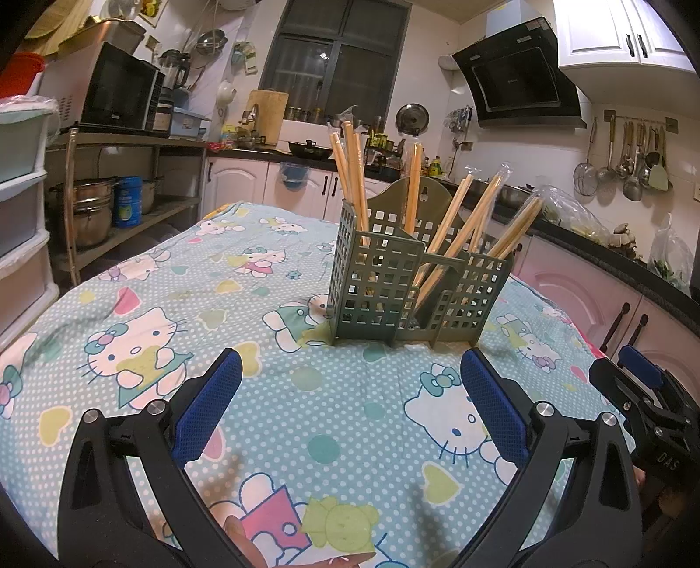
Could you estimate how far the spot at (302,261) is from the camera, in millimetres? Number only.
414
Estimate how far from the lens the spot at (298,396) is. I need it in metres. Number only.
0.176
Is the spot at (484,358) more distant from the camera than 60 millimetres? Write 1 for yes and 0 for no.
1
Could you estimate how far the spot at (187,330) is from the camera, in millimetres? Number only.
203
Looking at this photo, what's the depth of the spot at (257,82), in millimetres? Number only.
1684
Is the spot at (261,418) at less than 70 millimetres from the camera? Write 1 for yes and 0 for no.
0
